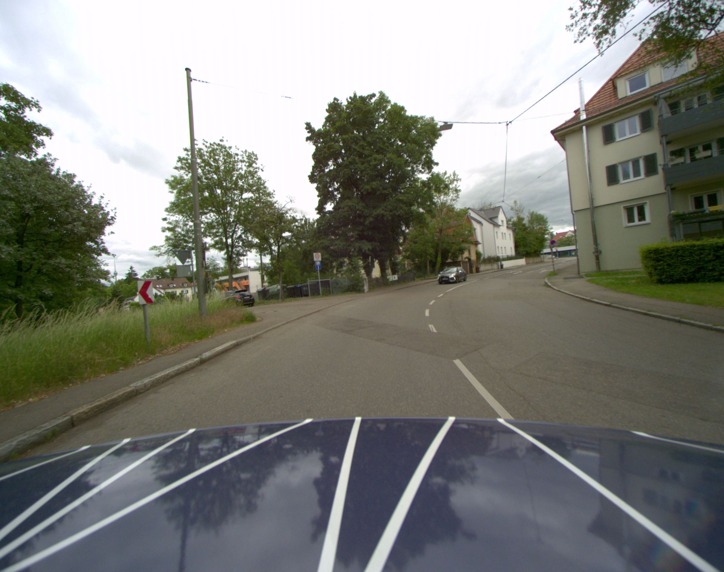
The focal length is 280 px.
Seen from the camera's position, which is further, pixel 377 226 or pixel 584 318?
pixel 377 226

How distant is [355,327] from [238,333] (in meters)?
3.50

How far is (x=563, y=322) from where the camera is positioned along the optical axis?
833 cm

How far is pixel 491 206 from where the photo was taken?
69.2 m

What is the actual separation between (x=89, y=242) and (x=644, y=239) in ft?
98.9

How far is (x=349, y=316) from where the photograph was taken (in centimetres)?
1061

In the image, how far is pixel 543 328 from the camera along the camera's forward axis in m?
7.74

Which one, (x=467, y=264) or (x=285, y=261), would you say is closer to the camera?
(x=285, y=261)

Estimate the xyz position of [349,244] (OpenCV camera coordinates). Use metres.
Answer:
(-1.00, -3.41, 22.40)

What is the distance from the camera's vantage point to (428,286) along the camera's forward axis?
81.3 ft

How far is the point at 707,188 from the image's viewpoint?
16467 millimetres

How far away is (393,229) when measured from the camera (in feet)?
75.5

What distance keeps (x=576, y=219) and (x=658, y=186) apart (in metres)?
4.49

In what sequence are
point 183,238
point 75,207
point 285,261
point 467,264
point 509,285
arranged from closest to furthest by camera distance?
point 75,207 → point 509,285 → point 183,238 → point 285,261 → point 467,264

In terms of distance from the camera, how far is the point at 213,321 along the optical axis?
7.79 m

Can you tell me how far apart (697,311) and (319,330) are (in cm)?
1103

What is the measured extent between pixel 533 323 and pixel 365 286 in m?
13.2

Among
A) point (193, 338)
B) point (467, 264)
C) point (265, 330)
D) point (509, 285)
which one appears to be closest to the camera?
point (193, 338)

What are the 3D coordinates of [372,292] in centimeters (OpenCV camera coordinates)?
(82, 48, 2171)

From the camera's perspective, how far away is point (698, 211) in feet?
50.6

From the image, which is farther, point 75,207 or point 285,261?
point 285,261

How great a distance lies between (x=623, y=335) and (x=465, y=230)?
31.8 meters

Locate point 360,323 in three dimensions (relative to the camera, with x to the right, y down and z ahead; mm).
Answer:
(-59, 1261, 9302)
